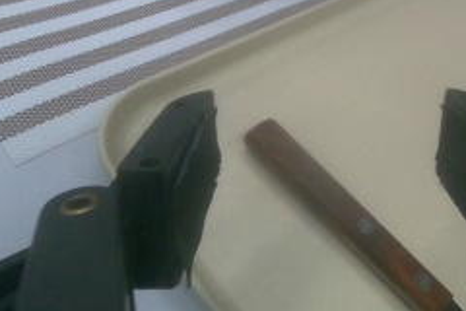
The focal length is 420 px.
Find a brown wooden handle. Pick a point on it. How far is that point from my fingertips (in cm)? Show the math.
Where the fingertips would meet: at (323, 123), depth ~ 11.4 cm
Brown wooden handle: at (426, 294), depth ~ 14.6 cm
Ahead = object depth - fingertip depth = 14.6 - 11.4 = 3.2 cm
Right of the fingertips ~ 3.9 cm
Down from the fingertips ~ 6.2 cm
Distance = sqrt(ahead**2 + right**2 + down**2) = sqrt(3.2**2 + 3.9**2 + 6.2**2) = 8.0 cm
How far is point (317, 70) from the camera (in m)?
0.231
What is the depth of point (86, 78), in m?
0.203
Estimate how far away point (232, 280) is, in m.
0.147
